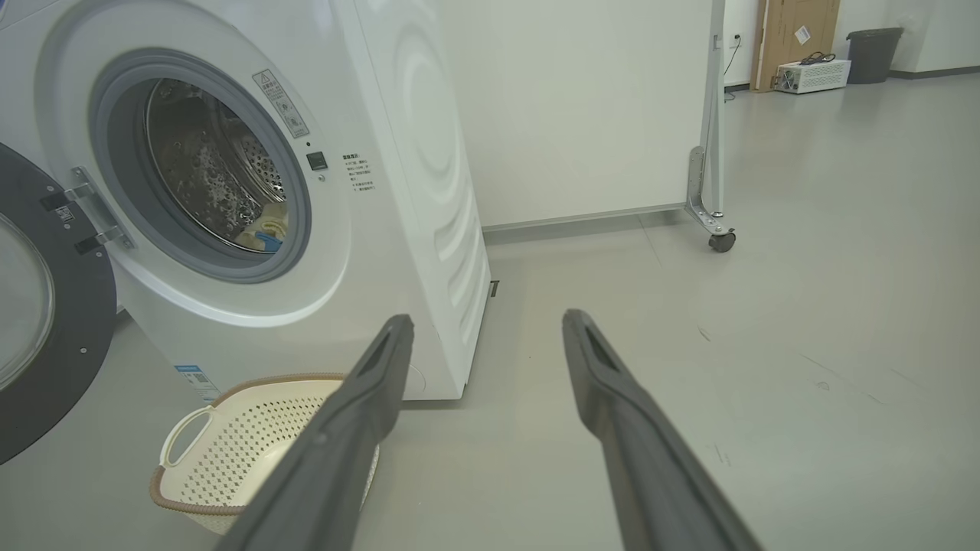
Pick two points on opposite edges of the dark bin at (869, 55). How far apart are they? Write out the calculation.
Actual size: about 27.4 cm
Endpoints: (848, 56), (894, 55)
Apparent size = sqrt((894 - 848)^2 + (56 - 55)^2) = 46 px
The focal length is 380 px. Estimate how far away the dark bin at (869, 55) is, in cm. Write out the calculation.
Distance from the camera = focal length * actual size / apparent size = 380 * 27.4 / 46 = 226.3 cm
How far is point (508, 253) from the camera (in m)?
1.206
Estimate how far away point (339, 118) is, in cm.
44.0
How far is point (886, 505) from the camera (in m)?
0.434
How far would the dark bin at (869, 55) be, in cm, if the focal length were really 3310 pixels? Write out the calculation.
Distance from the camera = focal length * actual size / apparent size = 3310 * 27.4 / 46 = 1971.6 cm
